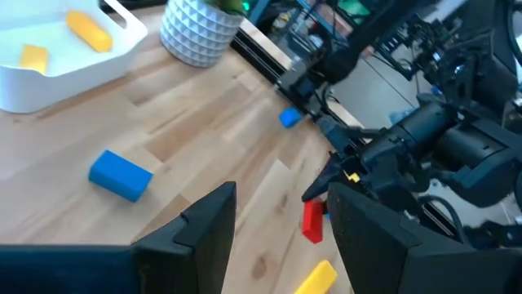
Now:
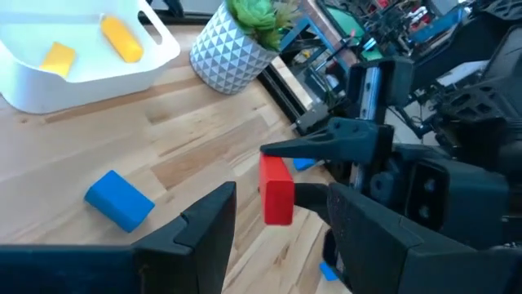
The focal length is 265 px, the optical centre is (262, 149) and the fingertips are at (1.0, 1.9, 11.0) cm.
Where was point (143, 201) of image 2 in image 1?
[143, 173]
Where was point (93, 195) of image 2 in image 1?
[95, 175]
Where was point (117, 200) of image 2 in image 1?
[118, 174]
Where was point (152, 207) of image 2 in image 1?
[151, 177]
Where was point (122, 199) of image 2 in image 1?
[122, 173]
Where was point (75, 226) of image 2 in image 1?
[86, 203]
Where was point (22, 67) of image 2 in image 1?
[1, 68]
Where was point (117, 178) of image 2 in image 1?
[114, 156]
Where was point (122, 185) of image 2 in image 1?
[120, 162]
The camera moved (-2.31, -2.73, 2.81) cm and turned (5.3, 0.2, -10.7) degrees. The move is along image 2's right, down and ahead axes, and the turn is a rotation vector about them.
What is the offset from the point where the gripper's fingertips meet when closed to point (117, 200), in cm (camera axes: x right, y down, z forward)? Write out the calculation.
Same point in image 1: (118, 174)
Lens distortion: small
Corrected for the turn = (118, 174) rotated by (-5.3, -0.2, 10.7) degrees = (111, 171)
Shift in y = 171 - 200 = -29 px
Pixels from centre = 171 - 149 = 22 px
Depth = (focal length × move down - pixels from centre × move ahead) / shift = (265 × (-2.73) - 22 × 2.81) / (-29) = (-723.45 - 61.82) / (-29) = -785.27 / (-29) = 27.1 cm
Right of the camera = (x - centre x) × depth / focal length = (117 - 262) × 27.1 / 265 = -14.8 cm
Down from the camera = (y - centre y) × depth / focal length = (200 - 149) × 27.1 / 265 = 5.2 cm
From the fingertips = (right, down, depth) - fingertips = (-14.8, 5.2, 27.1) - (1.0, 1.9, 11.0) = (-15.8, 3.3, 16.1) cm
Would the fingertips close on that exact spot? no
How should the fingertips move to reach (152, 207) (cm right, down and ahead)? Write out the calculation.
Same point in image 1: (151, 177)
Lens distortion: small
Corrected for the turn = (151, 177) rotated by (-5.3, -0.2, 10.7) degrees = (143, 180)
Shift in y = 180 - 207 = -27 px
Pixels from centre = 180 - 149 = 31 px
Depth = (focal length × move down - pixels from centre × move ahead) / shift = (265 × (-2.73) - 31 × 2.81) / (-27) = (-723.45 - 87.11) / (-27) = -810.56 / (-27) = 30.0 cm
Right of the camera ≈ -12.6 cm
Down from the camera ≈ 6.6 cm
From the fingertips = (right, down, depth) - fingertips = (-12.6, 6.6, 30.0) - (1.0, 1.9, 11.0) = (-13.6, 4.7, 19.0) cm
Would the fingertips close on that exact spot? no
